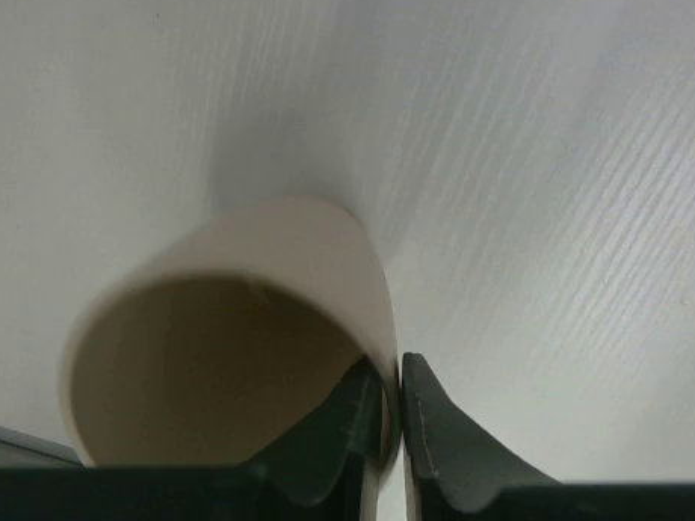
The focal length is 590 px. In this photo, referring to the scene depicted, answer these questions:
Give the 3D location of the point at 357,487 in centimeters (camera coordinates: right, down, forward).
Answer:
(0.1, 2.7, 6.8)

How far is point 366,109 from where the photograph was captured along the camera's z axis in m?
0.208

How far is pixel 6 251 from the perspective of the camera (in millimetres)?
250

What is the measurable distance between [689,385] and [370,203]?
0.498ft

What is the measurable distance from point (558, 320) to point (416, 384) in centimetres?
13.3

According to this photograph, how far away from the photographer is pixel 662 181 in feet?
0.665

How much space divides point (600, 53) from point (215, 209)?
14.7 cm

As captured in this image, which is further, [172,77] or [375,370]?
[172,77]

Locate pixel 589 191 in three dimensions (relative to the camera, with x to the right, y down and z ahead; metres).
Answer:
(0.087, -0.025, 0.207)

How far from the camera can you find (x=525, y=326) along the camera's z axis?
232 mm

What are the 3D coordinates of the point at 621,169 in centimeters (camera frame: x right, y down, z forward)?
(9.7, -3.2, 20.3)

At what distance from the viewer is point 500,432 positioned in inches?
9.96

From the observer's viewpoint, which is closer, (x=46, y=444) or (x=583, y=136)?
(x=583, y=136)

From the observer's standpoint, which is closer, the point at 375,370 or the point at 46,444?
the point at 375,370

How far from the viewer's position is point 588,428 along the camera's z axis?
246 millimetres

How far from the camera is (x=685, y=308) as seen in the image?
0.719ft

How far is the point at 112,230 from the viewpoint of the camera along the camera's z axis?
0.240 metres

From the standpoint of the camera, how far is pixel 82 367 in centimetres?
13.2

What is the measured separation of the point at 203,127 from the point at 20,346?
0.137m

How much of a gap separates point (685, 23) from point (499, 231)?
8.9 cm

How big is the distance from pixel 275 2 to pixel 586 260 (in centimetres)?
14.3

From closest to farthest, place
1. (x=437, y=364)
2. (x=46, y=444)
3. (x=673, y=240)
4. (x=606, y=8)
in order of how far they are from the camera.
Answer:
(x=606, y=8), (x=673, y=240), (x=437, y=364), (x=46, y=444)

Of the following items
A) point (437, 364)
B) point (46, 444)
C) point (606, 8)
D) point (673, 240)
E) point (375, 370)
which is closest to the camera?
point (375, 370)
